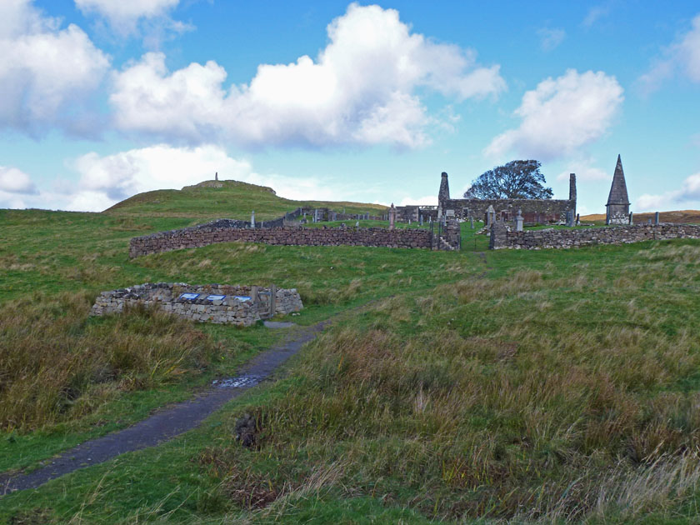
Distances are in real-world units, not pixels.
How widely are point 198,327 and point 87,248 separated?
23.4 m

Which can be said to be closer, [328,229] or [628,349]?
[628,349]

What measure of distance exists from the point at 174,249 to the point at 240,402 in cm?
2452

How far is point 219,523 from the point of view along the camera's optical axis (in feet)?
16.3

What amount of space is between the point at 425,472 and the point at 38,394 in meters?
6.18

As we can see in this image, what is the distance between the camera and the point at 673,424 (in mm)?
8039

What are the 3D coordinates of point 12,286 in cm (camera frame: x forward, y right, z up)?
(2128, -1372, -96)

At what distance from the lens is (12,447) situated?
694 cm

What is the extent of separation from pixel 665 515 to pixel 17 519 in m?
6.39

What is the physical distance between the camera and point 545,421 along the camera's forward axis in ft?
26.3

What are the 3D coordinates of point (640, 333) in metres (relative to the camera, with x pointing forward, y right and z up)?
(12.67, 7.02, -1.72)

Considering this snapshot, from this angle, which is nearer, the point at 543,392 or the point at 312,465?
the point at 312,465

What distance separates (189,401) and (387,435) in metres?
3.54

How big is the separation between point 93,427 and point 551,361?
28.4 feet

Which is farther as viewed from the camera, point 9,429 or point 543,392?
point 543,392

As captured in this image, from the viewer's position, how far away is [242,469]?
631 cm

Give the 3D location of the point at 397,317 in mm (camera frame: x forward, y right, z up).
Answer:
(14781, 1328, -1540)

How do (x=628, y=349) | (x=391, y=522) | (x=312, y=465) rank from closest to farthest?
(x=391, y=522) → (x=312, y=465) → (x=628, y=349)

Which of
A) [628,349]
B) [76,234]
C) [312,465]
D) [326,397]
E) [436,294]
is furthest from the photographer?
[76,234]

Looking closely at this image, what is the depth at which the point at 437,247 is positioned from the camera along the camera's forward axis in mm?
30625

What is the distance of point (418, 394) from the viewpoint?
880 centimetres

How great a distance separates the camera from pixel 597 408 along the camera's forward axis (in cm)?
874

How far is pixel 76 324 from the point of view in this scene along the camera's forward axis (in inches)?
539
